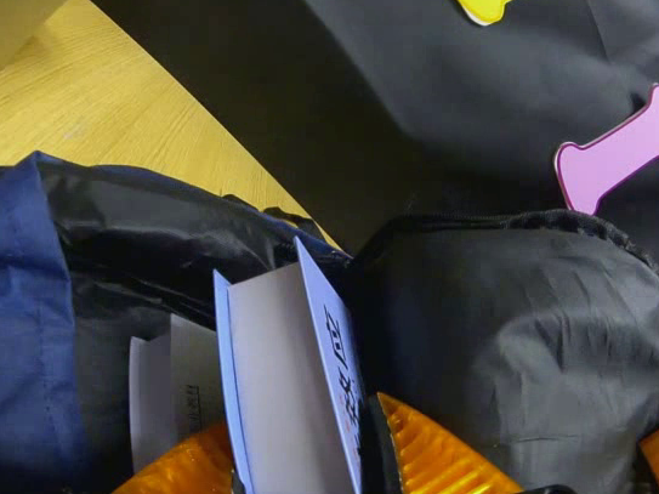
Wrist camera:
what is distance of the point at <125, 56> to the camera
Its depth is about 299 millimetres.
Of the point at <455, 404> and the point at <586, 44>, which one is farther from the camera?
I think the point at <586, 44>.
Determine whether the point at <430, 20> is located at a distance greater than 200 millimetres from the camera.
yes
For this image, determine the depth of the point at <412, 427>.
114 millimetres from the camera.
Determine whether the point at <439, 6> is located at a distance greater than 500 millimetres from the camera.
no
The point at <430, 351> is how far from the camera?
About 142 millimetres.
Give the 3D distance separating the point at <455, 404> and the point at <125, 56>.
The distance is about 413 millimetres.
